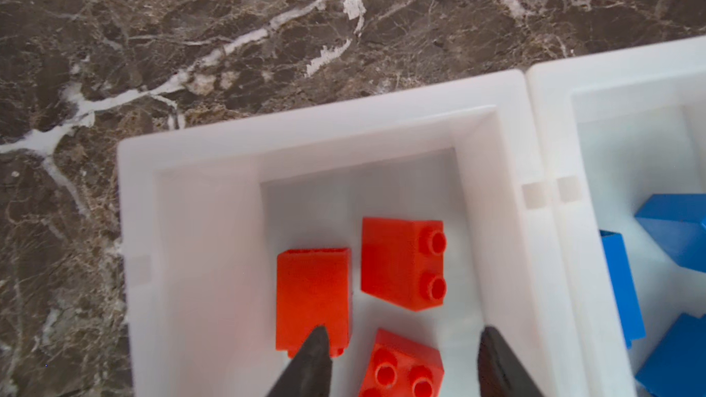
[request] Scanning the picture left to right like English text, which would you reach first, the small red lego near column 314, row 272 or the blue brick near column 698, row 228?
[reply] The small red lego
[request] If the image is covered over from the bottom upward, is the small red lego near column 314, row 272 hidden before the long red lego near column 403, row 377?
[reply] No
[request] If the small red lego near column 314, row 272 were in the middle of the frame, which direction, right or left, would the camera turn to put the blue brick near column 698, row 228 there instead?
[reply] Right
